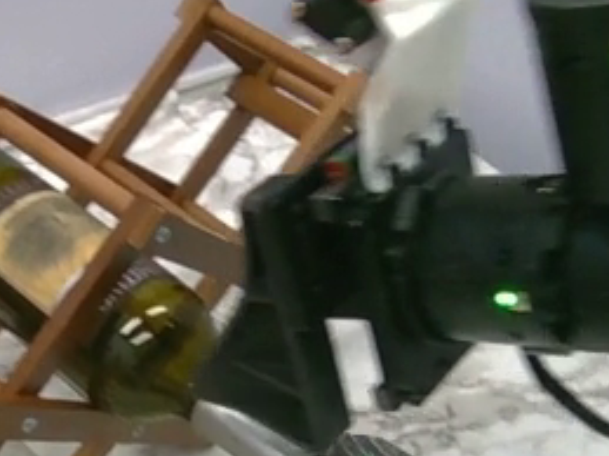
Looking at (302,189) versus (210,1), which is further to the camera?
(210,1)

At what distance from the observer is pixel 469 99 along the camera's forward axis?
3.232ft

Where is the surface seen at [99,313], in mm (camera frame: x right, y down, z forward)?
(-94, 39, 460)

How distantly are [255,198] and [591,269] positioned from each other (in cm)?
10.1

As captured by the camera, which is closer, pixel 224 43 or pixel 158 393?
pixel 158 393

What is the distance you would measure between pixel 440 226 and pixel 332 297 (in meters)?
0.042

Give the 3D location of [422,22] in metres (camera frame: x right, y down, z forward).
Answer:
(0.033, -0.062, 0.333)

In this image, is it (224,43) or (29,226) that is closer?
(29,226)

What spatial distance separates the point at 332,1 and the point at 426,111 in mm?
54

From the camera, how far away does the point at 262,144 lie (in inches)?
35.11

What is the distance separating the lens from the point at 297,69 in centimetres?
56.4

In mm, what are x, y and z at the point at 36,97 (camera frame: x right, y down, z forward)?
(-228, -112, 853)

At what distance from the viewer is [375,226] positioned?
0.343 m

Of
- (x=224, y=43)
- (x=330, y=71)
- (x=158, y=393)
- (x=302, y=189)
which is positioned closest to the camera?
(x=302, y=189)

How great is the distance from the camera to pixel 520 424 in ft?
2.314

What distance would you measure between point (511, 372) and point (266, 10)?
0.433 metres

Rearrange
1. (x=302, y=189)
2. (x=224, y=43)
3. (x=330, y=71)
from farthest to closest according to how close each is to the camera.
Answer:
(x=224, y=43) → (x=330, y=71) → (x=302, y=189)

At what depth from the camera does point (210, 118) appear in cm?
90.3

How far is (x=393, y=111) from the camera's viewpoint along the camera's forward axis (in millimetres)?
347

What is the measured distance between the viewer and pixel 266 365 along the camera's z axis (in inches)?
15.10

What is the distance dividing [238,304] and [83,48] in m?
0.542

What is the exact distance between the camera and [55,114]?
0.875 m
